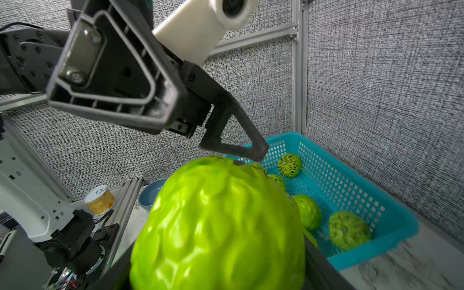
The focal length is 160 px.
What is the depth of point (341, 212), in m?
0.33
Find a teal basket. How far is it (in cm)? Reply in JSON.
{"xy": [340, 190], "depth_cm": 38.0}
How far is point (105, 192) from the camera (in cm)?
58.0
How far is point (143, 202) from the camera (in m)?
0.54
